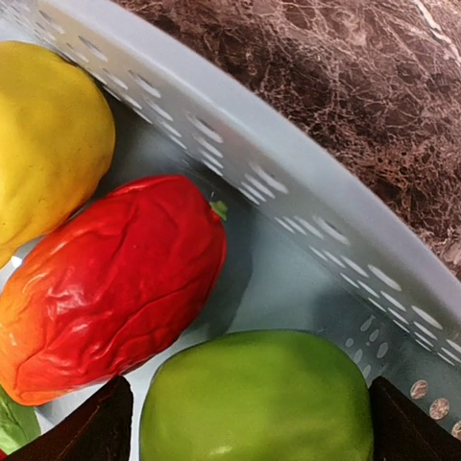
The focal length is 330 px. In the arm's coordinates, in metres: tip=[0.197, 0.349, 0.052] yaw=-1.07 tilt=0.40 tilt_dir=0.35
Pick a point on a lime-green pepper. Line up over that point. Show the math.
Lime-green pepper: pixel (257, 398)
Where the gripper would land: (249, 398)
Error right in the image ≈ 0.000 m
Error up in the image ≈ 0.013 m
Image right, in the arm's axes = (cos(yaw), sin(yaw)) = (cos(-1.07), sin(-1.07)) = (0.480, -0.877)
Image up, in the arm's axes = (-sin(yaw), cos(yaw)) = (0.877, 0.480)
Move = error right × image right + error up × image up = 0.000 × (0.480, -0.877) + 0.013 × (0.877, 0.480) = (0.011, 0.006) m
Goal = tip + move = (0.197, 0.349) + (0.011, 0.006) = (0.208, 0.355) m
Length of the move = √(0.011² + 0.006²) = 0.013 m
Lined up already (within 0.02 m)? 0.013 < 0.02, so yes
